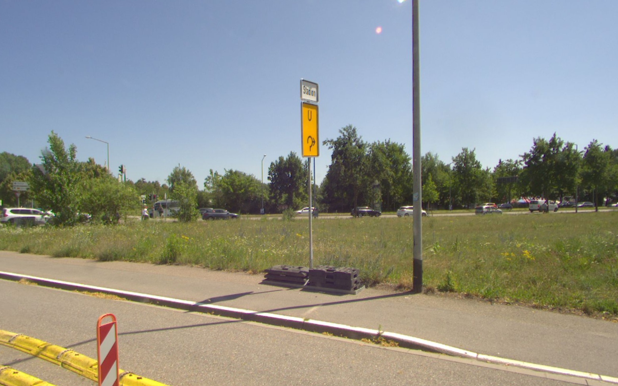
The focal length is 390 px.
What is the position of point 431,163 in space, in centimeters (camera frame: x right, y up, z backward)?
(2427, 561, -7998)

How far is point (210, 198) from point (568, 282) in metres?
67.1

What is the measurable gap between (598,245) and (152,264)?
1060cm

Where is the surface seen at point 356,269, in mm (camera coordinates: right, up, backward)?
(846, -1331, -7087)

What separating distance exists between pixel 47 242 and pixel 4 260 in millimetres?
2128

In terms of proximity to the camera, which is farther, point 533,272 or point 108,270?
point 108,270

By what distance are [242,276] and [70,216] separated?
815 inches

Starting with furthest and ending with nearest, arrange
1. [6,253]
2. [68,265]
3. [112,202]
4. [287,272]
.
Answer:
[112,202], [6,253], [68,265], [287,272]

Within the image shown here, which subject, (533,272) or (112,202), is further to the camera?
(112,202)

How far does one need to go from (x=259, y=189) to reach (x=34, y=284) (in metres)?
66.5

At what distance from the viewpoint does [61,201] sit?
24125 millimetres

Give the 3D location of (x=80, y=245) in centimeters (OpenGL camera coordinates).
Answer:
(-701, -155, -1152)

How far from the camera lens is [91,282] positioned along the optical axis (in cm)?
756

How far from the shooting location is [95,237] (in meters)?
12.9

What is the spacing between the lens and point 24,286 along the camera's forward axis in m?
7.65

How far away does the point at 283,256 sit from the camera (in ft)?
32.6

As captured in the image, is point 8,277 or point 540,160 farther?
point 540,160

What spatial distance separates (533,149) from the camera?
189 feet

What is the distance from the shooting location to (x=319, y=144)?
7273 millimetres

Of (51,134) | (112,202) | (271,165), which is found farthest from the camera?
(271,165)

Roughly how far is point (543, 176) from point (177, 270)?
186 feet

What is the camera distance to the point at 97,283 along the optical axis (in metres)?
7.44

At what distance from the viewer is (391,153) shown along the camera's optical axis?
243 ft
